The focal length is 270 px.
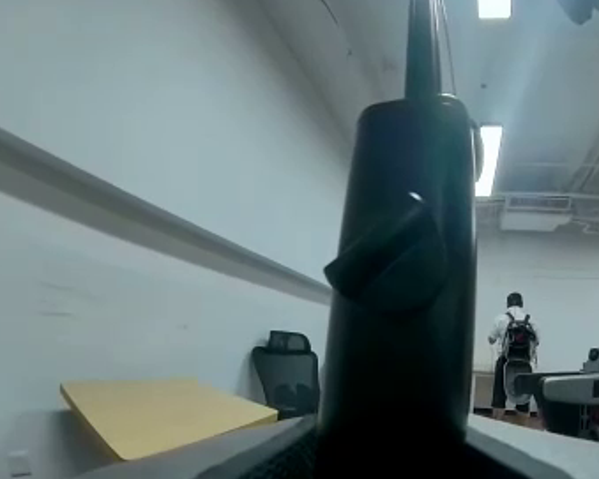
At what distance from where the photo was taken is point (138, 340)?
1.200m

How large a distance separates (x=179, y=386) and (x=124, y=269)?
59.8 cm

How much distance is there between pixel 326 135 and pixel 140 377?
249.3 centimetres

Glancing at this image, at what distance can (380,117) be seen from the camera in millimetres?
94

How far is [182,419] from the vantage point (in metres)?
0.766

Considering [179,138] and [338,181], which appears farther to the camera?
[338,181]

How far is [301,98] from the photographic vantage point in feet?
7.573

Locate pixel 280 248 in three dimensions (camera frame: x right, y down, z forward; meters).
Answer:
(-0.149, 0.065, 2.074)

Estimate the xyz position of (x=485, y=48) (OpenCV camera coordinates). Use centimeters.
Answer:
(149.1, -180.2, 180.0)

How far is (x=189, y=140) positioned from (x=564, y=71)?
10.399 ft

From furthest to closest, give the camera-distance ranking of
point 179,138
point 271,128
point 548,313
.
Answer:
point 548,313 → point 271,128 → point 179,138

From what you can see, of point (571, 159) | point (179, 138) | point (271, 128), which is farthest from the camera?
point (571, 159)

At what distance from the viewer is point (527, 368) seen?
177.6 centimetres

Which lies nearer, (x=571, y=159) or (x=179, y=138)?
(x=179, y=138)

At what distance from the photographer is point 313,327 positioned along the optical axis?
2.486m

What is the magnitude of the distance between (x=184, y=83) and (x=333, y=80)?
1.488 metres

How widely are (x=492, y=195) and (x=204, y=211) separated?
3.638 metres

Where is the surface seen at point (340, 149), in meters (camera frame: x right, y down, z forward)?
(0.420, -1.010, 2.944)

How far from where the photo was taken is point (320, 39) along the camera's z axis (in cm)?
201.7

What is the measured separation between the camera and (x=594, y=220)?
2454 mm

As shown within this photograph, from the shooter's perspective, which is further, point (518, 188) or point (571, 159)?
point (518, 188)

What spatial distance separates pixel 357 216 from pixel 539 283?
4869 mm

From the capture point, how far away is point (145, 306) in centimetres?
125.4
